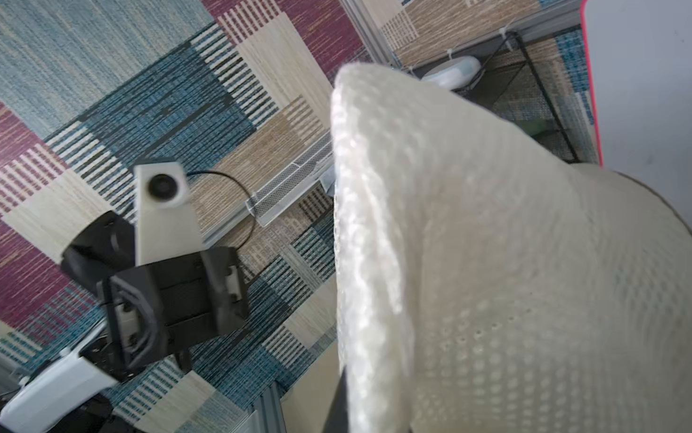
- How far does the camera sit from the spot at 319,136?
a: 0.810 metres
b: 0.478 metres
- a
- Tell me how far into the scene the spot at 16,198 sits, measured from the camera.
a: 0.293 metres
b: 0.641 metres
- b
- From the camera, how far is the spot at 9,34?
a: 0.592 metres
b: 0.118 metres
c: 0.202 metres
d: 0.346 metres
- a
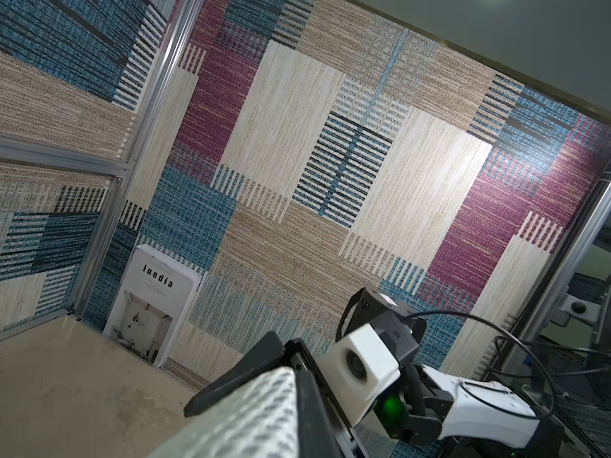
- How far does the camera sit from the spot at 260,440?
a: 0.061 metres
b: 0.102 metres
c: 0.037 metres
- a
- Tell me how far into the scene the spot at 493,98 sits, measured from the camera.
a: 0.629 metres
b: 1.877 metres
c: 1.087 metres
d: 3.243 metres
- a
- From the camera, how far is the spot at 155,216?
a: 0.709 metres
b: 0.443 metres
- a
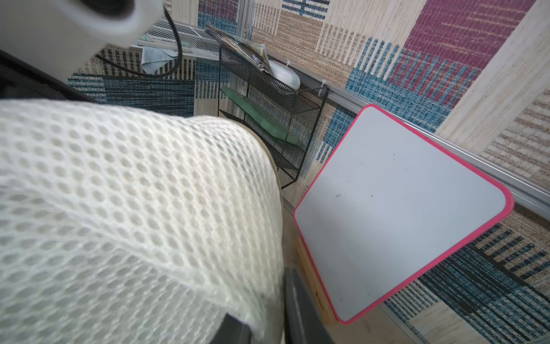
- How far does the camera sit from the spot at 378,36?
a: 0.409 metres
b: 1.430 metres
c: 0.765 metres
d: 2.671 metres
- a
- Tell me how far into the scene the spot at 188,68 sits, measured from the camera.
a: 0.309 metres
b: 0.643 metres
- b
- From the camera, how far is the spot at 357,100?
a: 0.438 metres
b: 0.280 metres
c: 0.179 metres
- a
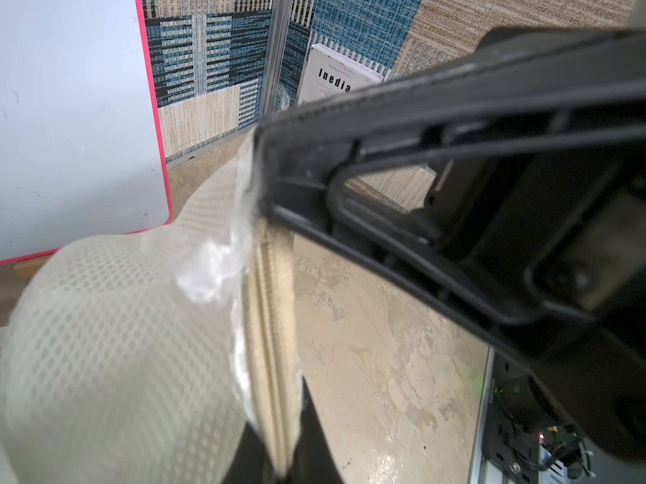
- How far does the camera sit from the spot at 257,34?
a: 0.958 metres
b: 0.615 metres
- b
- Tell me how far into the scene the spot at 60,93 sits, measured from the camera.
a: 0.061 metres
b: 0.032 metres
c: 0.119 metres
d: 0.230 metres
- d
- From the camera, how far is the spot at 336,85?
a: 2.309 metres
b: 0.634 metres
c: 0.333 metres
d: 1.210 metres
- b
